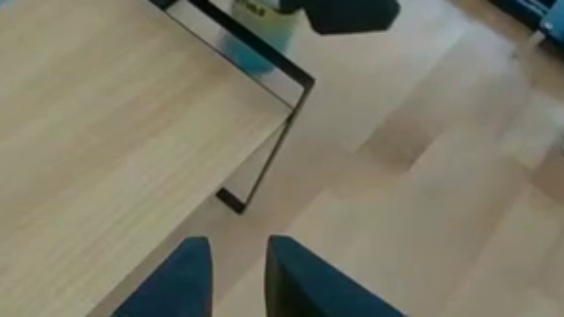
**Checking: how far is the surface at 482,312 from my camera right now?
[A] 0.557 m [B] 0.814 m**
[A] 0.557 m

**Would you say the surface at 331,178 sits under 0.3 m away from the camera?
[A] No [B] Yes**
[A] No

**How far off is the surface at 146,60 from whoever took this picture?
[A] 0.765 m [B] 0.407 m**
[B] 0.407 m

